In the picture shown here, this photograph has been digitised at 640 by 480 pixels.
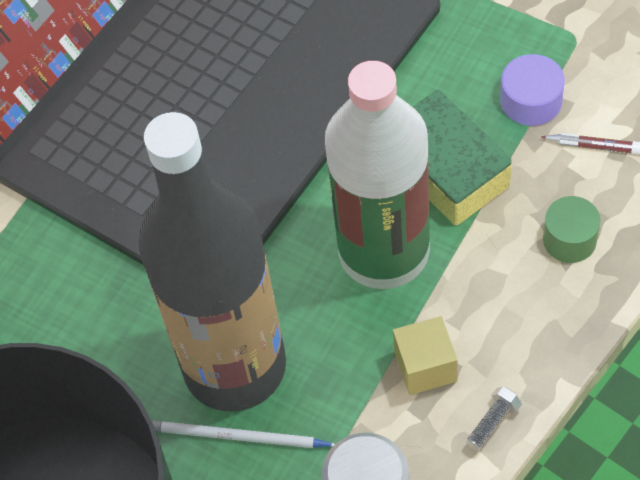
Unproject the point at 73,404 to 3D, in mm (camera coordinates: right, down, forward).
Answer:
(-172, 115, 1092)

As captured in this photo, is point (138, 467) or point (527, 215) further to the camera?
point (527, 215)

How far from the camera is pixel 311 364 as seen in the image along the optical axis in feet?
3.697

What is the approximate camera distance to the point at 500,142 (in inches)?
47.60

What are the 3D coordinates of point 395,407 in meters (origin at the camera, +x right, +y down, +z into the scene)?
(0.054, 0.119, 1.107)

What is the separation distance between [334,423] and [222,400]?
0.081 metres

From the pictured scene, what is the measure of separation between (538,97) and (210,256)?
0.364 metres

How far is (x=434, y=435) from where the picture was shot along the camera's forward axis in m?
1.095

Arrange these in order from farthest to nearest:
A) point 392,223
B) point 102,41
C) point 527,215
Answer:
point 102,41
point 527,215
point 392,223

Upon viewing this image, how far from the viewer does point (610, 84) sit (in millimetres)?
1230

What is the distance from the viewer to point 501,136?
1.212 meters

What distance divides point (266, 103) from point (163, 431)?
0.922ft

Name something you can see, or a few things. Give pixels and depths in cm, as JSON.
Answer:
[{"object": "bottle", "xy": [209, 275], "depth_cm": 94.6}, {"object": "block", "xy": [425, 355], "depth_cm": 108.4}]

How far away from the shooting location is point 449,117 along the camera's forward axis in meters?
1.178

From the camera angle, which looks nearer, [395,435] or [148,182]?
[395,435]

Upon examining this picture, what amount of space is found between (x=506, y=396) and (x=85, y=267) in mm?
333

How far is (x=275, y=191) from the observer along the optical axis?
3.895 feet

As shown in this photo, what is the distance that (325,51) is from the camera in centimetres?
124.9
